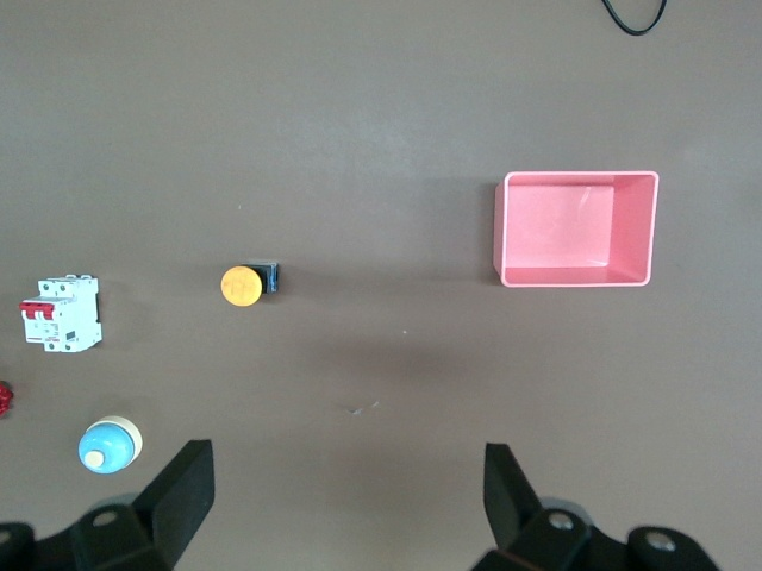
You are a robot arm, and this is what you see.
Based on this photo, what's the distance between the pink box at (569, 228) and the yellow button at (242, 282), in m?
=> 0.35 meters.
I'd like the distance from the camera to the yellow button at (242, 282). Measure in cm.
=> 44 centimeters.
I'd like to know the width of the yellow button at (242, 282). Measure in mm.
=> 40 millimeters.
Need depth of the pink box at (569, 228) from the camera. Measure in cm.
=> 50 centimeters.
